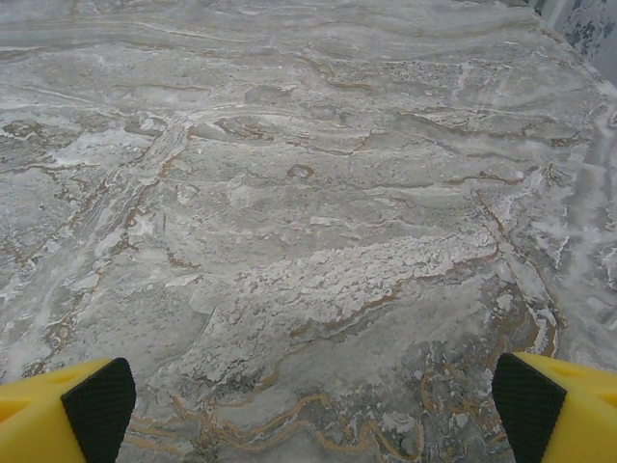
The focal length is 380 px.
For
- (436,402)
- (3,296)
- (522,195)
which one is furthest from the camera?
(522,195)

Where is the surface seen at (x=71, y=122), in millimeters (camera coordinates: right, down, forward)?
(-150, -69, 235)

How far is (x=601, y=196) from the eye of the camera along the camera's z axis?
204 millimetres

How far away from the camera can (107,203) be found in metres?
0.196

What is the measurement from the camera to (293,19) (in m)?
0.323

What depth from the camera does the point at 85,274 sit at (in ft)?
0.558

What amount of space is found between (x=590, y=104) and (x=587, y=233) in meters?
0.122

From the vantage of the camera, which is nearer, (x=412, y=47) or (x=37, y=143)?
(x=37, y=143)

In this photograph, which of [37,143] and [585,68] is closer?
[37,143]

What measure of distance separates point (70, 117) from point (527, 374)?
0.902 feet

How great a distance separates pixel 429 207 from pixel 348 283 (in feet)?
0.209

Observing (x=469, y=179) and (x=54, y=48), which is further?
(x=54, y=48)

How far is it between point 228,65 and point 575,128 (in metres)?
0.240

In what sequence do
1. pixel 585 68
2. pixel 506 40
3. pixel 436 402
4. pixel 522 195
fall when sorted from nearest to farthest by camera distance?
1. pixel 436 402
2. pixel 522 195
3. pixel 585 68
4. pixel 506 40

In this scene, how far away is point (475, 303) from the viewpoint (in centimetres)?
16.4

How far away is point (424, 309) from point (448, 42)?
0.242 m

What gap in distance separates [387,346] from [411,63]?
0.222 meters

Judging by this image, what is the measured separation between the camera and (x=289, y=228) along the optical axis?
0.188m

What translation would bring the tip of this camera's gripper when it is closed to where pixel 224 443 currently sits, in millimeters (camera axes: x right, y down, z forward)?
(-31, 39, 37)

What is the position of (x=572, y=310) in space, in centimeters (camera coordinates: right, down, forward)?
(11.5, 3.4, 16.3)

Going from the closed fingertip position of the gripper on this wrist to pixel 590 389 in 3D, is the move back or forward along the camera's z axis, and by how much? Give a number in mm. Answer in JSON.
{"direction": "back", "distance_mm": 24}

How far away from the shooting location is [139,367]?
0.146 meters

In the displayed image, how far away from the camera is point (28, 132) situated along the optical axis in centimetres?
22.8

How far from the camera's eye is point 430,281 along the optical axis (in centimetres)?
17.1

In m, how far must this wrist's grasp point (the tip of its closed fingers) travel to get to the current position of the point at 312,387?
0.054

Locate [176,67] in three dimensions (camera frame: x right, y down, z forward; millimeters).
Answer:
(-98, -121, 275)

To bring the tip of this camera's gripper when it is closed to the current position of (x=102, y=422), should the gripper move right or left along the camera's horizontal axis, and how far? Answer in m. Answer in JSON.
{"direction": "left", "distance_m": 0.046}
